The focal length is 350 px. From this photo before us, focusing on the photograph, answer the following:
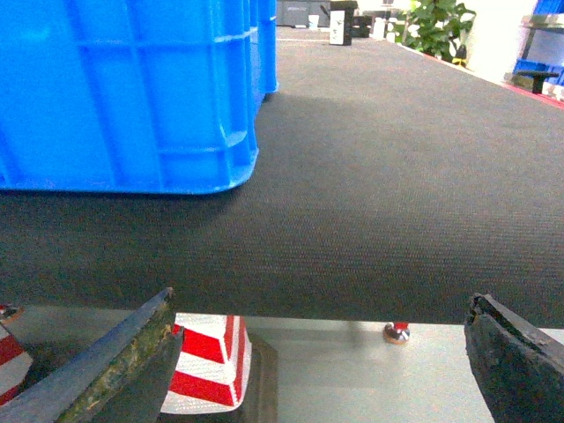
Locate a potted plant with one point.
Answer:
[438,27]

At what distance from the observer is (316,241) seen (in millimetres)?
211

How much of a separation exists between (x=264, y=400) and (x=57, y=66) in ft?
2.909

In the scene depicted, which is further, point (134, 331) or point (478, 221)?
point (478, 221)

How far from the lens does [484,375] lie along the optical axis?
8.9 centimetres

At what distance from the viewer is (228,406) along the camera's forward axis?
77.1 cm

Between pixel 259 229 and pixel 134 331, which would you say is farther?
pixel 259 229

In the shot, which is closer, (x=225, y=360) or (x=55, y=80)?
(x=55, y=80)

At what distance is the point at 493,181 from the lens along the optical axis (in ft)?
0.880

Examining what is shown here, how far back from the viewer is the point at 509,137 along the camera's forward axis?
0.367m

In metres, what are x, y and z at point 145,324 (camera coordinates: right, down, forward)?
(-0.033, 0.025, 0.082)

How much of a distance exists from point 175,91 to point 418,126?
11.63 inches

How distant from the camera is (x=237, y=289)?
0.206 meters

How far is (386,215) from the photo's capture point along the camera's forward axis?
0.228 metres

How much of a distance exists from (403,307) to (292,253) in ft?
0.238

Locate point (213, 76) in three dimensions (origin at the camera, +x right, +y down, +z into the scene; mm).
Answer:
(-39, -74, 183)

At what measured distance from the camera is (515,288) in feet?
0.669

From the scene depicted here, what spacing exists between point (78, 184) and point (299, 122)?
24.5 cm
